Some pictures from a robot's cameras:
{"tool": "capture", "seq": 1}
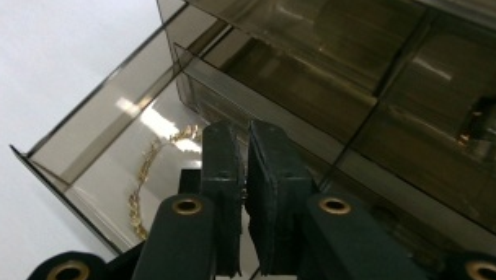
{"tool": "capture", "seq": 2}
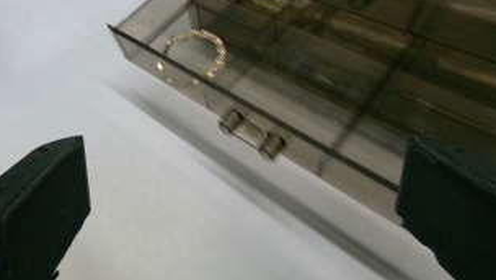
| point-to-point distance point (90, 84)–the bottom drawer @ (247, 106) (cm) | 15.9 |
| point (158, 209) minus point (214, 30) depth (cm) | -5.5 |
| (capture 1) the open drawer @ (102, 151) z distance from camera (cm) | 13.1 |
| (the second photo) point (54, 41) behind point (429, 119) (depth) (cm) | 9.1 |
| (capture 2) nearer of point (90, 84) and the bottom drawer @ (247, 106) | bottom drawer @ (247, 106) |
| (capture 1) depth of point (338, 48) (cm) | 9.2 |
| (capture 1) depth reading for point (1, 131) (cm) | 17.6 |
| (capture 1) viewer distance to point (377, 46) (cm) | 8.4 |
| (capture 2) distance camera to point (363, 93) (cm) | 22.4 |
